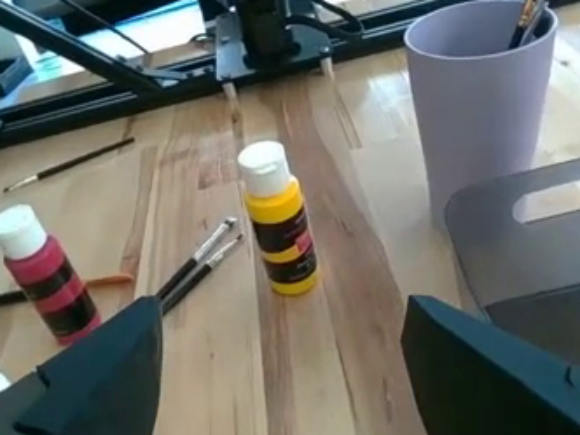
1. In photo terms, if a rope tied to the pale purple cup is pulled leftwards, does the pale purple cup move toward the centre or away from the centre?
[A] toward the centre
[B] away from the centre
A
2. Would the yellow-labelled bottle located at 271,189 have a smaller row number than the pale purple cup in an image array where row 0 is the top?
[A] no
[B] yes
A
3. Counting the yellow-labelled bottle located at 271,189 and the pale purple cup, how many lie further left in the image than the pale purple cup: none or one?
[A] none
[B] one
B
